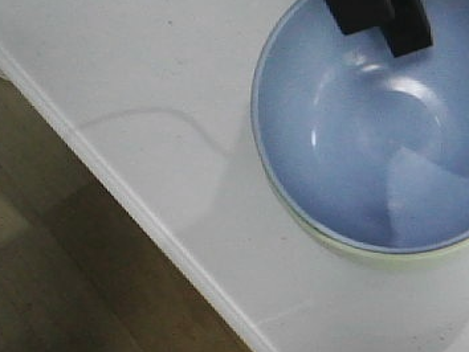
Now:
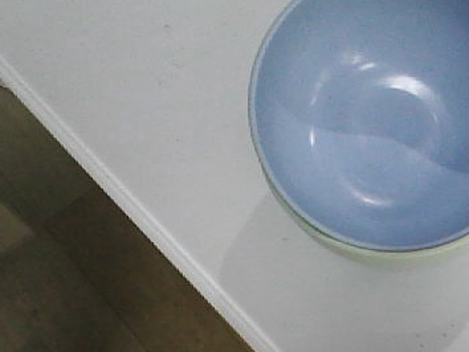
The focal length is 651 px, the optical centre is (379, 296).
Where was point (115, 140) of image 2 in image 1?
[117, 135]
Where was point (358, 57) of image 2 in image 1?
[362, 58]
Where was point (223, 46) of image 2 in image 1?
[226, 44]
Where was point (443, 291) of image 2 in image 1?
[441, 294]
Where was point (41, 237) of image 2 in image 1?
[38, 230]
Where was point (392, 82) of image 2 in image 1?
[396, 85]
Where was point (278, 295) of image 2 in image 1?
[276, 294]
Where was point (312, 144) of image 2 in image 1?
[313, 144]
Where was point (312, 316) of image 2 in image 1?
[309, 316]
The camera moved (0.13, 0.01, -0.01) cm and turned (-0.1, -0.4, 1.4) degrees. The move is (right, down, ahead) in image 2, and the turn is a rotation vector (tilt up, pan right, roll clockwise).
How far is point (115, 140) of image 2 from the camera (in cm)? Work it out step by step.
In image 1: (117, 135)
Lens distortion: small
Without the rotation = (117, 135) rotated by (0.1, 0.4, -1.4) degrees = (118, 141)
Parallax in x = 118 − 115 = 3 px, too small to triangulate
Depth ≈ 38.3 cm
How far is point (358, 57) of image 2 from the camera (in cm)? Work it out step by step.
In image 1: (362, 58)
Lens distortion: small
Without the rotation = (362, 58) rotated by (0.1, 0.4, -1.4) degrees = (361, 57)
Parallax in x = 361 − 358 = 3 px, too small to triangulate
Depth ≈ 34.2 cm
